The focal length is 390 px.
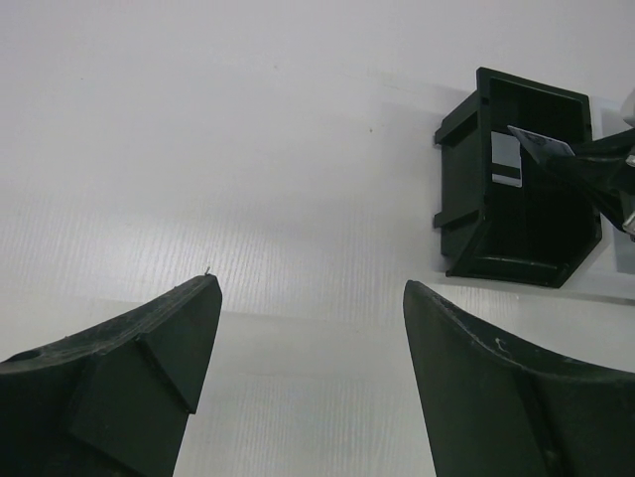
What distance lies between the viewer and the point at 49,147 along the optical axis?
309 mm

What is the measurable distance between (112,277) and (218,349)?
0.328ft

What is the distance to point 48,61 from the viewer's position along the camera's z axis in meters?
0.323

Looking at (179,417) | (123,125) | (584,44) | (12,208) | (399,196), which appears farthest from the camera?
(584,44)

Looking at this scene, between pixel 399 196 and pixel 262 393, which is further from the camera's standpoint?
pixel 399 196

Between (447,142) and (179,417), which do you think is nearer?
(179,417)

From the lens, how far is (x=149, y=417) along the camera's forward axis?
0.092 meters

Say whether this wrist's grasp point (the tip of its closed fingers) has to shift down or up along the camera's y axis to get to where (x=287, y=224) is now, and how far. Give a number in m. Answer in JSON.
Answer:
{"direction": "up", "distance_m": 0.032}

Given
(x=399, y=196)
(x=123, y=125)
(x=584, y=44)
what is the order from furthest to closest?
1. (x=584, y=44)
2. (x=399, y=196)
3. (x=123, y=125)

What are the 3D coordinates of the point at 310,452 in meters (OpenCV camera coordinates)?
(-0.009, 0.169, 0.311)

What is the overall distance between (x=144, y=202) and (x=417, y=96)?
0.940ft

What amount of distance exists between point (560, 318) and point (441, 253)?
0.148 m

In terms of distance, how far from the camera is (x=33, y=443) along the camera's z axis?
59mm

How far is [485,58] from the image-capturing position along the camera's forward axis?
0.439 metres

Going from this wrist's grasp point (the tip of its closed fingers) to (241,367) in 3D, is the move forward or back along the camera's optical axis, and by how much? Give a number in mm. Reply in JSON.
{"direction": "forward", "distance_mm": 162}

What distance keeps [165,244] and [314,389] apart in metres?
0.170

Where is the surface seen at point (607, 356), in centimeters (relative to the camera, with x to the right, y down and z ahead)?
(29.9, 11.9, 40.1)

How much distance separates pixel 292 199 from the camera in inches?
13.75

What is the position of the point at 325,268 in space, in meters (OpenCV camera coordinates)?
(0.004, 0.023, 0.344)

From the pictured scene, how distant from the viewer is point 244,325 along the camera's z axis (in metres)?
0.318

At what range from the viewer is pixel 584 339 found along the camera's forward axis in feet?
1.306

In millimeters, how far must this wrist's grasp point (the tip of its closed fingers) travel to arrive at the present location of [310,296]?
189

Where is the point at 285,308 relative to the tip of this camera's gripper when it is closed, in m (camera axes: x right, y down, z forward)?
(-0.026, 0.040, 0.179)

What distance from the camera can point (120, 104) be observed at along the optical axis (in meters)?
0.330

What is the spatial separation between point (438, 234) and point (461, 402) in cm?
30.8

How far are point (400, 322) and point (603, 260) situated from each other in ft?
0.756
